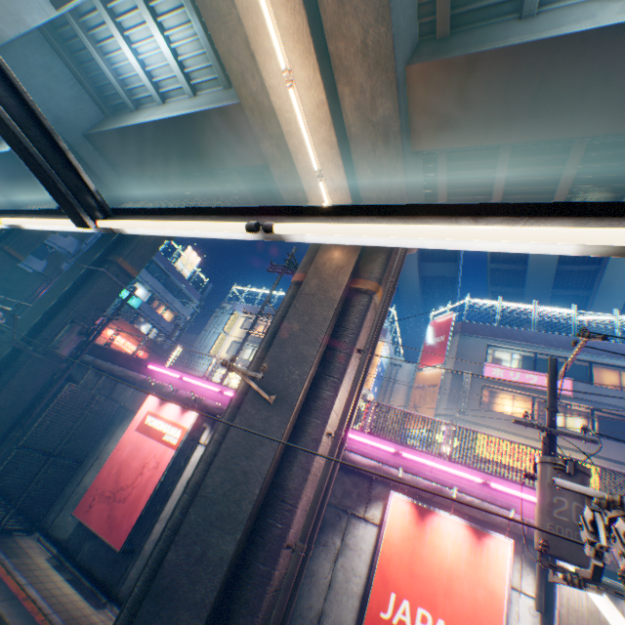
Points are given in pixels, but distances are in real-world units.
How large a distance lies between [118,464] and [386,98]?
46.0ft

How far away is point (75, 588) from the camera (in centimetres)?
926

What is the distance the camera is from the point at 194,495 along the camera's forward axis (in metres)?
7.91

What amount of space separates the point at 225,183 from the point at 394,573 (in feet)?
53.1

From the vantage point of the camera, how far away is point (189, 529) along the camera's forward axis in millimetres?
7109

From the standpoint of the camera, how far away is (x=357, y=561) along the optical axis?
8023 millimetres

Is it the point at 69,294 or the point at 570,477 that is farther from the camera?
the point at 69,294

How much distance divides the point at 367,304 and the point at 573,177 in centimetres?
730

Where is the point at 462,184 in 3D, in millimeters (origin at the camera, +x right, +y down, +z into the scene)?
(5329, -4565, 11109)

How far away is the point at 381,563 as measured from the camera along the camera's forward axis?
733cm

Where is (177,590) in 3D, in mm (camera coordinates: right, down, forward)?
(-2812, 5775, 6496)

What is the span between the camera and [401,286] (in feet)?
132

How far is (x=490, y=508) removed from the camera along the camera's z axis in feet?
25.2

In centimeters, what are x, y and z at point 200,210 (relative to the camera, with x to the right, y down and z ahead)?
(-102, -93, 286)

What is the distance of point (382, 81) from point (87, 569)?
16319mm

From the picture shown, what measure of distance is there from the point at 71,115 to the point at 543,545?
65.8 ft

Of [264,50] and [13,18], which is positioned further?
[13,18]

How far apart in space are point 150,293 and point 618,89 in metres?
41.8

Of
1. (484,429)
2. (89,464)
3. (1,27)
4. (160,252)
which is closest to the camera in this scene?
(1,27)

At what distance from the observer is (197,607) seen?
6.21m

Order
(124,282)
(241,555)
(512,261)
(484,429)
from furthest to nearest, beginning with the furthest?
(512,261)
(484,429)
(124,282)
(241,555)

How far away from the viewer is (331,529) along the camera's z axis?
8602mm

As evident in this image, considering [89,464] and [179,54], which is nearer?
[179,54]
